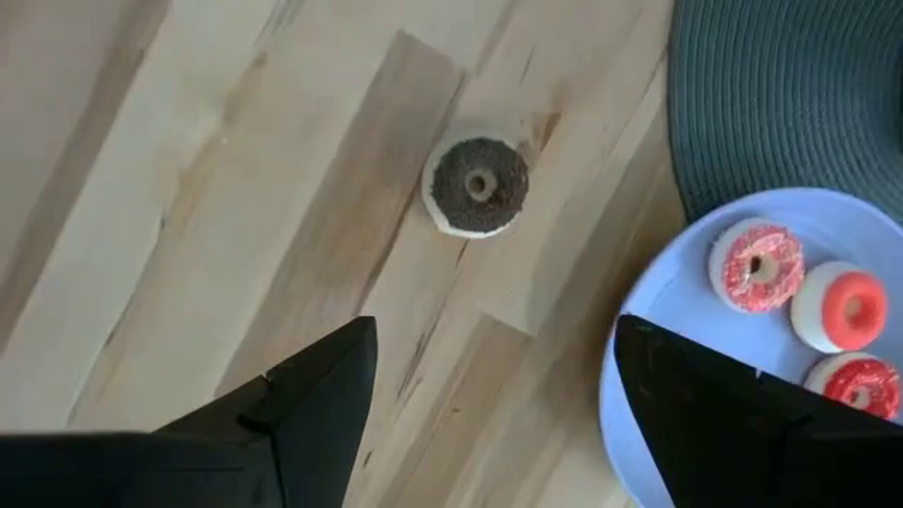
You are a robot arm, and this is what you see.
Operator: How far forward along the gripper's pointing direction does the pink donut at (756, 268) sit relative to the gripper's fingertips? Roughly is fine. Write numbers in words.
Robot: thirteen centimetres
Operator: State the lateral offset of the pink donut at (756, 268) with respect to the gripper tips. Roughly is fine. Write numbers in words.
Robot: fifteen centimetres to the right
Operator: Let me know the depth of the lavender plate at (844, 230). Roughly is fine. Write numbers in words.
Robot: twenty-five centimetres
Operator: Operator check: the lavender plate left or right of TCP?
Robot: right
